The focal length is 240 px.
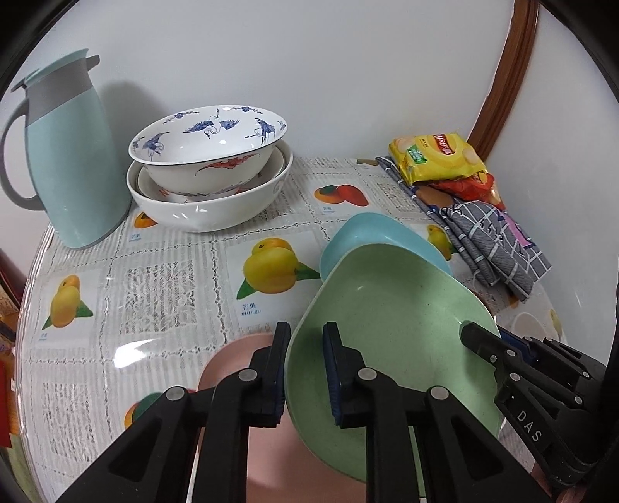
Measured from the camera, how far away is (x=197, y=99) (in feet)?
0.830

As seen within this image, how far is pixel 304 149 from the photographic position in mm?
389

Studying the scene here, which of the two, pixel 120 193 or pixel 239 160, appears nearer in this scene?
pixel 239 160

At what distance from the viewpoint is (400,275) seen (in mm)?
162

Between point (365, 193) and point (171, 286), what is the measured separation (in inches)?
11.79

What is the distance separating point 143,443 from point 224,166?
20.1 cm

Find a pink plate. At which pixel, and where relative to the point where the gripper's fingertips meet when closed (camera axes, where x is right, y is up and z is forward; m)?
(232,363), offset (-0.052, -0.032, 0.024)

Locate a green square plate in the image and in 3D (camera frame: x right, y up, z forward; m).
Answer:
(390, 332), at (0.058, -0.043, 0.152)

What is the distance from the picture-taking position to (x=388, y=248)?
155 mm

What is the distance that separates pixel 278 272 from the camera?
0.228m

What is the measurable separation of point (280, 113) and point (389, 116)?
225mm

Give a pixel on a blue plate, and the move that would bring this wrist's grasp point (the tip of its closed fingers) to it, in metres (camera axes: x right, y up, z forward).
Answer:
[371,232], offset (0.077, 0.078, 0.138)

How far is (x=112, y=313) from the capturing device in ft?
0.561

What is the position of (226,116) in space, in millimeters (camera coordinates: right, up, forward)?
(-109, 212, 268)

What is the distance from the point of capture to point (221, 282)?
0.701 feet

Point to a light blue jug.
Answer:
(65, 151)

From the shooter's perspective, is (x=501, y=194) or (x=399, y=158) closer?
(x=399, y=158)

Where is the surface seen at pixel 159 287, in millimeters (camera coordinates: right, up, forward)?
(-142, -18, 199)

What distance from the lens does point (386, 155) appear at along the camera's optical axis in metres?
0.456

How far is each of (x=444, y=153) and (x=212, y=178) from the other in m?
0.392

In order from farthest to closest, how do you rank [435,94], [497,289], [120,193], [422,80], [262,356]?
[435,94], [422,80], [497,289], [120,193], [262,356]
